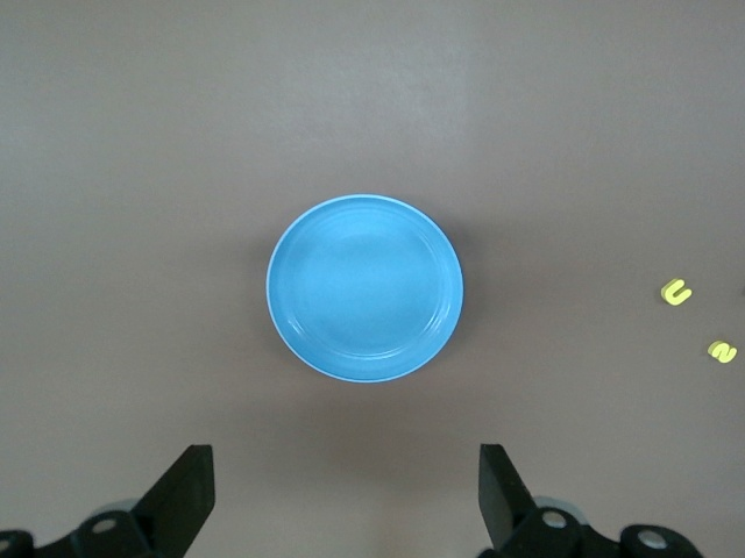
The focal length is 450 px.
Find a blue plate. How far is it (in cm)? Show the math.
Location: (366, 279)
Endpoints: (267, 288), (462, 288)
Apparent span = 462 - 267 = 195 px
Real span ≈ 19.7 cm
Distance from the camera = focal length · real span / apparent span = 450 · 19.7 / 195 = 45.5 cm
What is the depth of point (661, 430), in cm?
52.2
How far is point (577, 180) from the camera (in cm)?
44.9
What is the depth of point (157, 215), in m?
0.46
